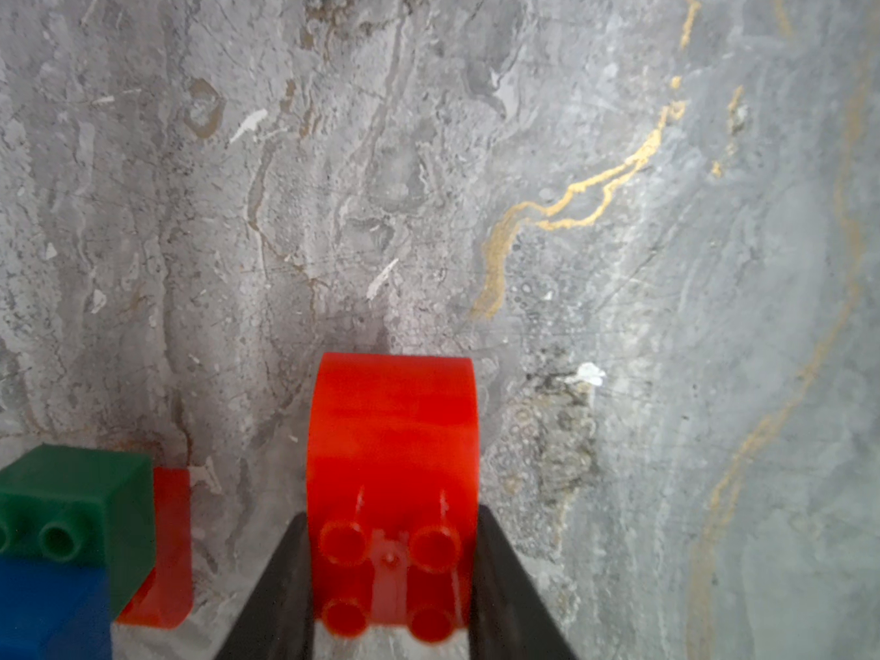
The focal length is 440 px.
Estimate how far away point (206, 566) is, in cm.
14.4
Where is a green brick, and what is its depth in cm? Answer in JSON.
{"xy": [65, 506], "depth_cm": 9.0}
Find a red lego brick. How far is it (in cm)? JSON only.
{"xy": [425, 504], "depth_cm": 7.9}
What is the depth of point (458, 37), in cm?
11.6
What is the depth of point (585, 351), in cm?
12.6
